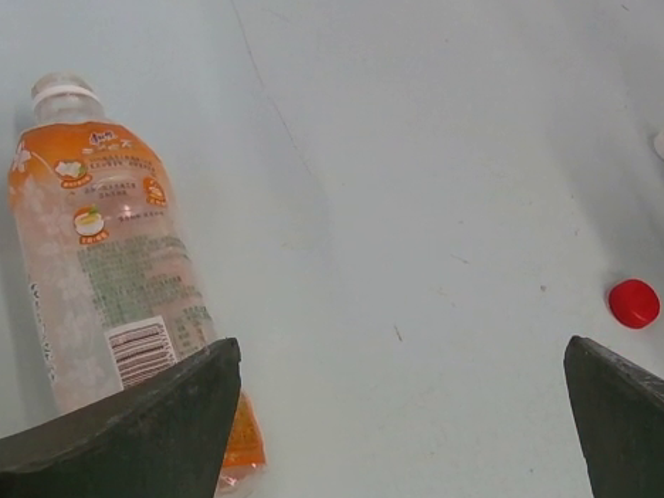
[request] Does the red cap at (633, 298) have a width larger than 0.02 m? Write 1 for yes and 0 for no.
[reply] 1
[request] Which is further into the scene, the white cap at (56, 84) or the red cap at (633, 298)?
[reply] the red cap
